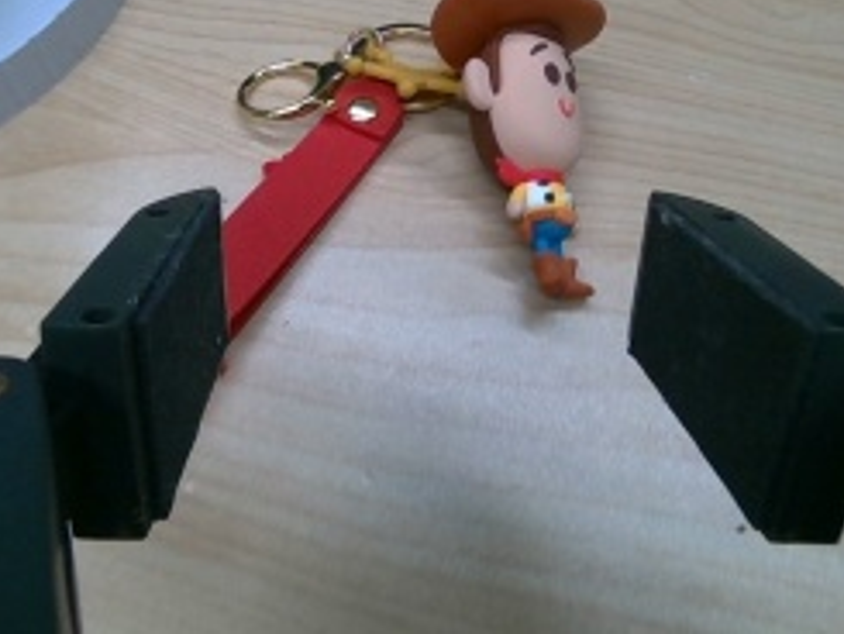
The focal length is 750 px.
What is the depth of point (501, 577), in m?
0.131
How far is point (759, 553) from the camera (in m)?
0.133
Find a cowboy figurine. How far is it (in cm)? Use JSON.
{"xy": [511, 18], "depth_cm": 16.5}
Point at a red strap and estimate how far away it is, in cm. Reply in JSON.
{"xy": [284, 211], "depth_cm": 16.5}
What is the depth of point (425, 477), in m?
0.139
